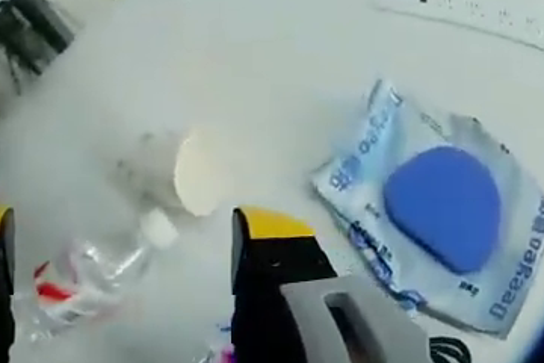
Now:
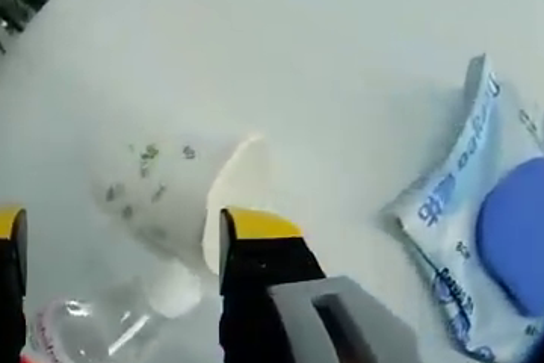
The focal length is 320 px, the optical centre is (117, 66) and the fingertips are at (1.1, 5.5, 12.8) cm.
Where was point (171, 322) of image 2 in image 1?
[161, 253]
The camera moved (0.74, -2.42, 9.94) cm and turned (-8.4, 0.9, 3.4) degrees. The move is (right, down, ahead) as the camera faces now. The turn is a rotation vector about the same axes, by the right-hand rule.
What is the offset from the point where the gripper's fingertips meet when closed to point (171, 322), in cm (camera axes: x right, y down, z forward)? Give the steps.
Same point in image 1: (161, 253)
Lens distortion: too large to triangulate
Depth ≈ 13.9 cm
Right of the camera ≈ 3.1 cm
Down from the camera ≈ 14.8 cm
Offset = (right, down, depth) − fingertips = (3.1, 14.8, 13.9) − (1.1, 5.5, 12.8) = (2.0, 9.3, 1.1) cm
Between the fingers? no
